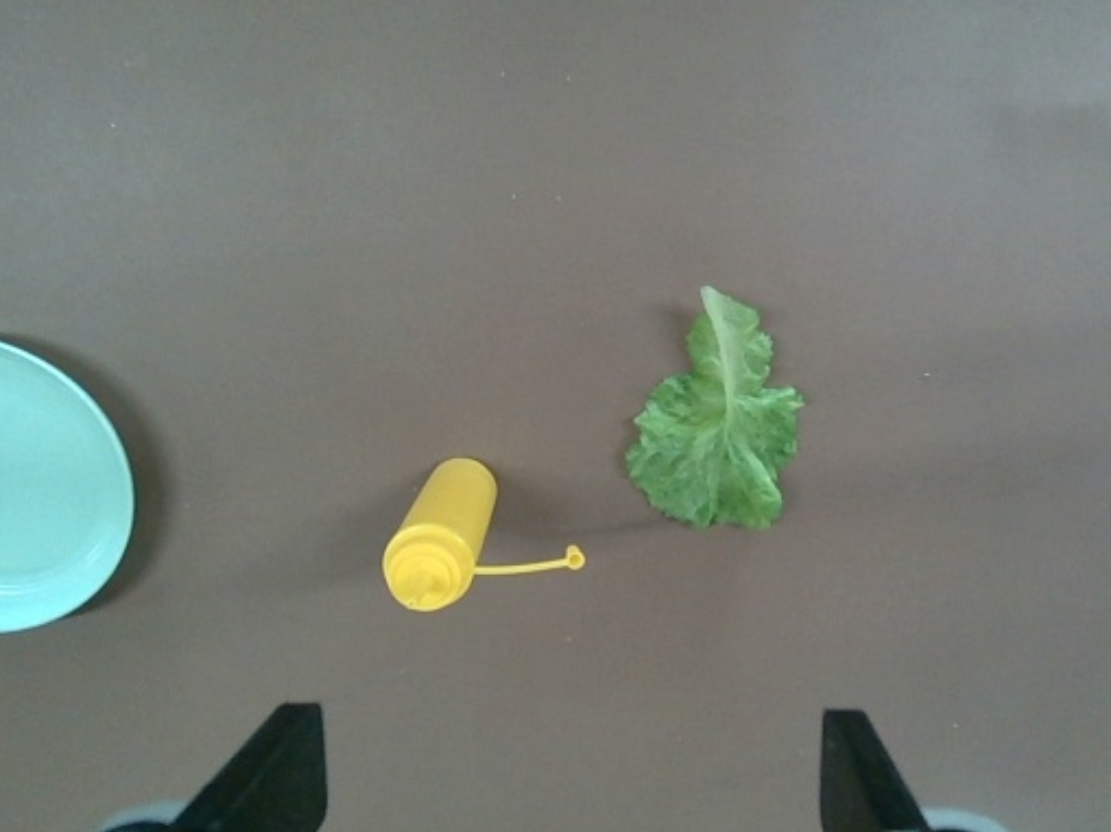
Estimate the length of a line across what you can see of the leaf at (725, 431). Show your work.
Physical span ≈ 13.9 cm
Edge pixels: (679, 521), (772, 341)
Span in pixels = √((772 − 679)² + (521 − 341)²) = 203 px
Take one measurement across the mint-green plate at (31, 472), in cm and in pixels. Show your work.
Physical span ≈ 18.1 cm
Edge pixels: (32, 357), (32, 625)
Span in pixels = 625 − 357 = 268 px
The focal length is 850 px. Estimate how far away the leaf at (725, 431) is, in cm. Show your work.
Distance = focal length × physical span ÷ span in pixels = 850 × 13.9 ÷ 203 = 58.2 cm
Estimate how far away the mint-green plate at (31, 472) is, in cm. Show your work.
Distance = focal length × physical span ÷ span in pixels = 850 × 18.1 ÷ 268 = 57.4 cm
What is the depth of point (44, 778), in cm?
60.6
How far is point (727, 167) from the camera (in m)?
0.55
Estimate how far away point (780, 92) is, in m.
0.54
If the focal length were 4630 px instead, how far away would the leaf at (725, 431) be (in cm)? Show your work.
Distance = focal length × physical span ÷ span in pixels = 4630 × 13.9 ÷ 203 = 317.0 cm
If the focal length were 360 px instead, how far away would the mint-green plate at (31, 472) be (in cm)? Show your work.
Distance = focal length × physical span ÷ span in pixels = 360 × 18.1 ÷ 268 = 24.3 cm
